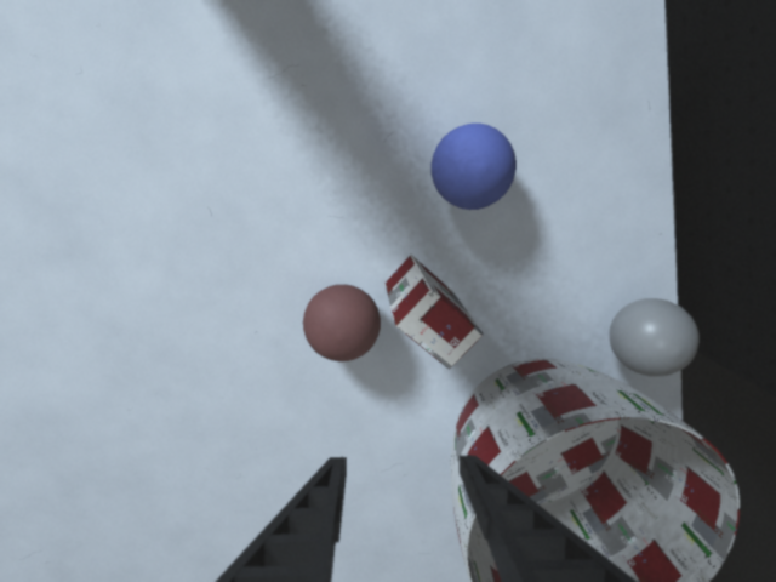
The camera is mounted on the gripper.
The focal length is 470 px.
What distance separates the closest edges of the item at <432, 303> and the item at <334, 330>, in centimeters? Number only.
1.1
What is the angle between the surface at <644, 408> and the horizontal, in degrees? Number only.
89
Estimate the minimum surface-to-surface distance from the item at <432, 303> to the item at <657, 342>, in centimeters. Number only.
12.5
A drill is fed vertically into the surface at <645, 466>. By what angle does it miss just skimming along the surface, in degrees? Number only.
12
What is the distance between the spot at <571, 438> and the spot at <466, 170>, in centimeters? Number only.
26.3
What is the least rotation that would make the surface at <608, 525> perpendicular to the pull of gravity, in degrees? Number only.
80
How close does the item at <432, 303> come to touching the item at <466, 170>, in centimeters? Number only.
4.7
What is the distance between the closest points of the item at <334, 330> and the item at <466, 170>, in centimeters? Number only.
8.6
